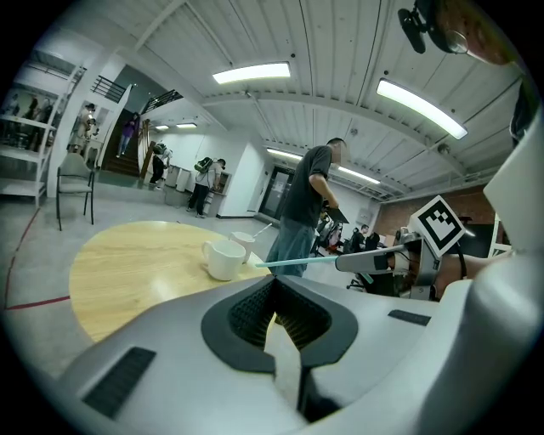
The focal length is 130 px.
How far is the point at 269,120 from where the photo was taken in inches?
117.37

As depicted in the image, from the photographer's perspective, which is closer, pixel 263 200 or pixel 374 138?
pixel 374 138

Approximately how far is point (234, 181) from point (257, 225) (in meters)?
1.808

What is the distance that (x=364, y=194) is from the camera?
465.0 cm

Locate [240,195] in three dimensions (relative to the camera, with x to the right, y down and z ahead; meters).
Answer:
(-1.085, -0.687, 4.307)

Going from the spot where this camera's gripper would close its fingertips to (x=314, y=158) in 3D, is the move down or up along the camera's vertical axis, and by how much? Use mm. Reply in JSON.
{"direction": "up", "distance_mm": 510}

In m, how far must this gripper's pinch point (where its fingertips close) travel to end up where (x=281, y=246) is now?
0.956

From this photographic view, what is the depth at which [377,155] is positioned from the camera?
247.7cm

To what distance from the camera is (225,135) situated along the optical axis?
3.788 metres

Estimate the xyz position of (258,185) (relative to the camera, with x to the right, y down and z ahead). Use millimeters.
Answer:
(-559, -1231, 5127)

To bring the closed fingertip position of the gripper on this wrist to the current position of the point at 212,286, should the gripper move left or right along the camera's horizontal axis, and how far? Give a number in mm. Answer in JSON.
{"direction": "left", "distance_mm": 168}

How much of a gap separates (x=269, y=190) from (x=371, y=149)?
12.749 feet

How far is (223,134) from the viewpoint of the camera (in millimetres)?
3815

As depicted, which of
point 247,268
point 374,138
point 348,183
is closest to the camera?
point 247,268

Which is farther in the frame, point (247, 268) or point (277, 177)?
point (277, 177)

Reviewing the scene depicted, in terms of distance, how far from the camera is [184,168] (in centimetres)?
415.0

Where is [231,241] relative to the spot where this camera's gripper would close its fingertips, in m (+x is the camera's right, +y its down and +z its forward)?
(-0.141, 0.031, 0.292)

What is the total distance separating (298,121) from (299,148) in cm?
127.6

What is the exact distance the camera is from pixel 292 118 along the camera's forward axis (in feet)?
8.564

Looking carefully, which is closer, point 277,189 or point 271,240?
point 271,240

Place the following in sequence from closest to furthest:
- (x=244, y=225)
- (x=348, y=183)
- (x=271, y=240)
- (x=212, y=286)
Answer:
(x=212, y=286)
(x=271, y=240)
(x=244, y=225)
(x=348, y=183)

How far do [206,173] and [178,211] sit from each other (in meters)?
1.180

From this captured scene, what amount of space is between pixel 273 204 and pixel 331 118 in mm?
3751

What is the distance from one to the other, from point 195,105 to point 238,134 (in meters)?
1.551

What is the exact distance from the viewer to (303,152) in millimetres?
3849

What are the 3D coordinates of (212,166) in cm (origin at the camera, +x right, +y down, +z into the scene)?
(-151.4, -122.6, 292.8)

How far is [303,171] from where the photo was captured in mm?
1018
